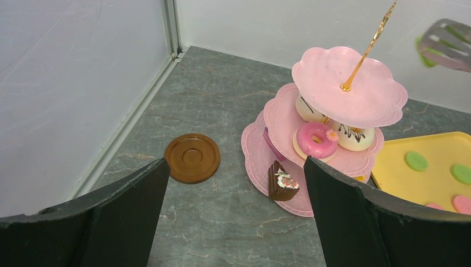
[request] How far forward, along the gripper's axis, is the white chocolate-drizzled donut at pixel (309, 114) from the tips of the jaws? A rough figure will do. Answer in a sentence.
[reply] Moving straight along its axis, the tool tip reaches the level of the white chocolate-drizzled donut at pixel (309, 114) after 20 centimeters.
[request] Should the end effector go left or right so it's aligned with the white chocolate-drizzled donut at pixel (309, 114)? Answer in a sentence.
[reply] Measured against the claw, the white chocolate-drizzled donut at pixel (309, 114) lies right.
